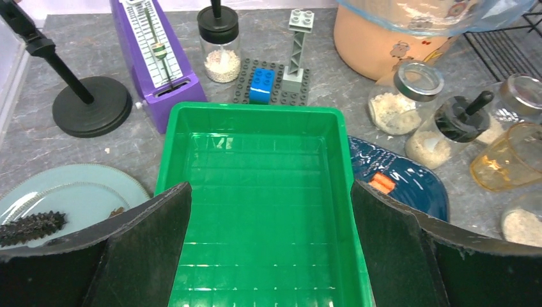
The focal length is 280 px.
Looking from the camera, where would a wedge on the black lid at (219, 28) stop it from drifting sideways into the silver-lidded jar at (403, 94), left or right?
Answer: right
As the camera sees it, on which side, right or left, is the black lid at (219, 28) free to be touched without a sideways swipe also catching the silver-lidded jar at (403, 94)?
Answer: left
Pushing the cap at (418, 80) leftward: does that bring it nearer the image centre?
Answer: yes
